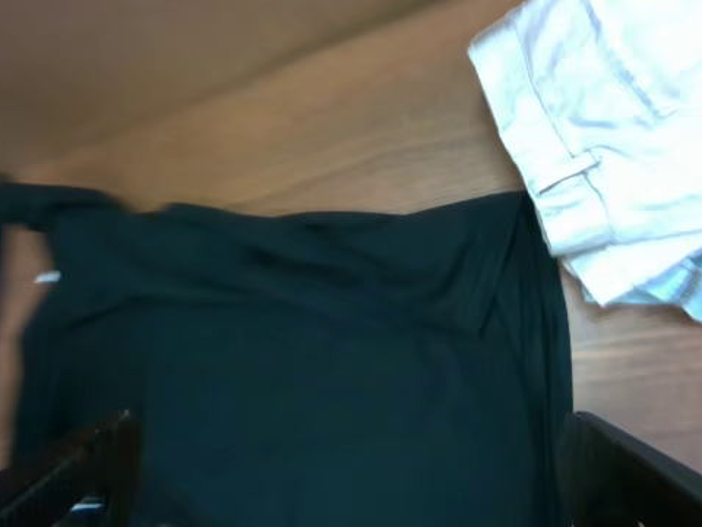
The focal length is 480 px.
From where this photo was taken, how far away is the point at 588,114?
13 inches, roughly.
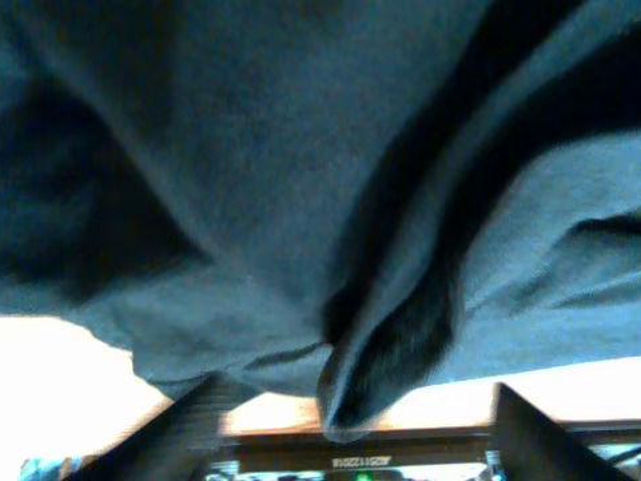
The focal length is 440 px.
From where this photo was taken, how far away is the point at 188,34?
3 inches, roughly.
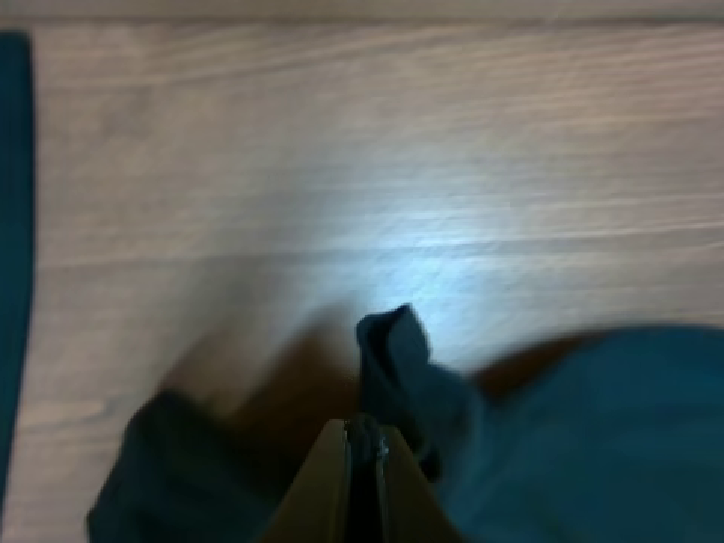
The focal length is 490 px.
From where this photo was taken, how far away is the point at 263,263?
13 inches, roughly.
